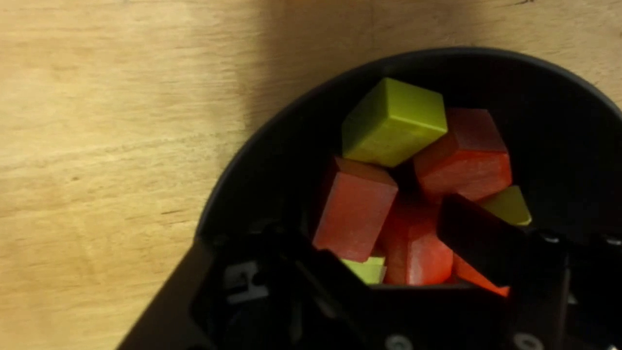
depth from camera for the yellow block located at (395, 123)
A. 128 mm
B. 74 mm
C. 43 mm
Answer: A
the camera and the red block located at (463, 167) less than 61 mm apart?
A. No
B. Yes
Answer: A
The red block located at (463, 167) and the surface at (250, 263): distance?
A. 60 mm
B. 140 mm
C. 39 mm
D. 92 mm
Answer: D
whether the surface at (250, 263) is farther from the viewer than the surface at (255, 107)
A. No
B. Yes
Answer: A
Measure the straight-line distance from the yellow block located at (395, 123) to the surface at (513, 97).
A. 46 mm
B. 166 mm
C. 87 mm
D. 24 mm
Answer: A
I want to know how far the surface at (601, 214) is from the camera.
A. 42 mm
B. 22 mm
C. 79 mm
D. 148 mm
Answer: D
